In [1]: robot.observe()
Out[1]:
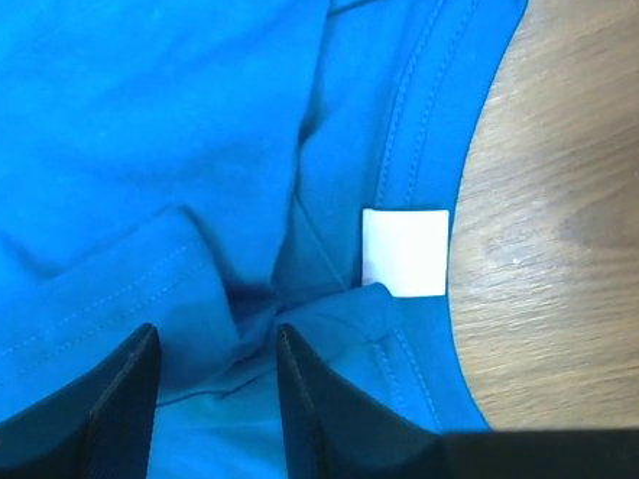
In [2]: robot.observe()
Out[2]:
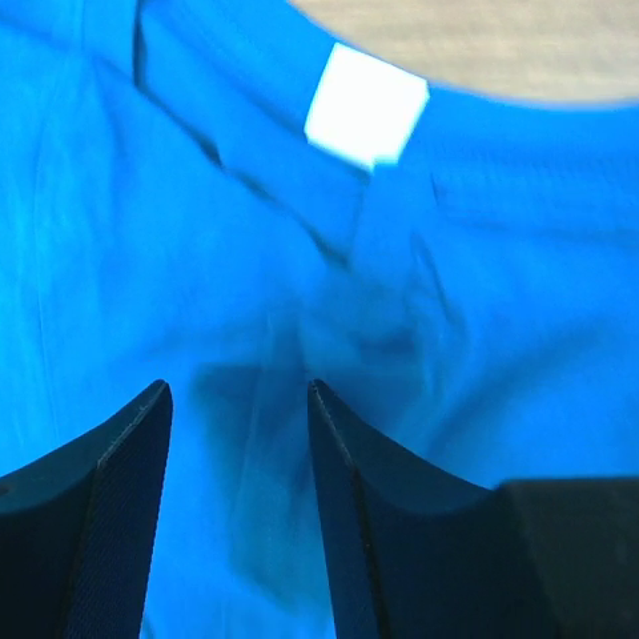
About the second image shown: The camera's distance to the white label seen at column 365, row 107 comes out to 135 mm.
